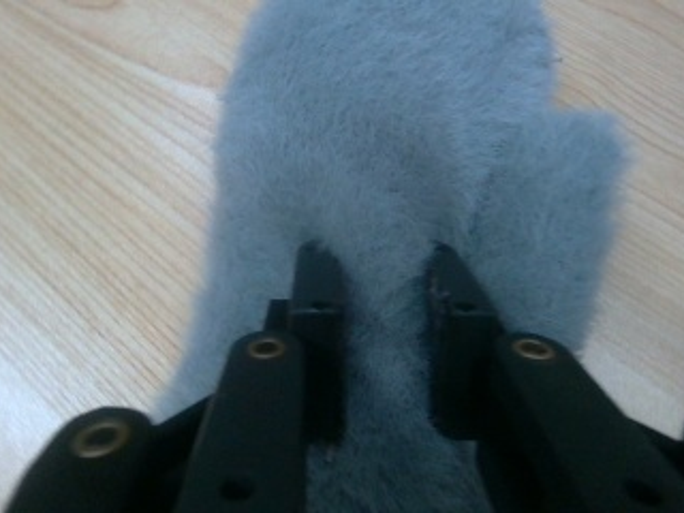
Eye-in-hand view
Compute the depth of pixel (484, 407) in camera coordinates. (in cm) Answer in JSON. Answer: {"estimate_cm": 7.3}
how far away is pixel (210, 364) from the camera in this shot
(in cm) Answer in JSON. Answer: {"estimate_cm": 9.5}
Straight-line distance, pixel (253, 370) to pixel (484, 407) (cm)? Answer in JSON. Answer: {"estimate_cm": 3.6}
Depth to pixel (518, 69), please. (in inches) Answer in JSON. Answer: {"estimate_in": 5.1}
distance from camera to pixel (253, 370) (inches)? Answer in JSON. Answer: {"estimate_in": 2.6}
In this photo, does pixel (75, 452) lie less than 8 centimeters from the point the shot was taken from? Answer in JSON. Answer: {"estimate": true}
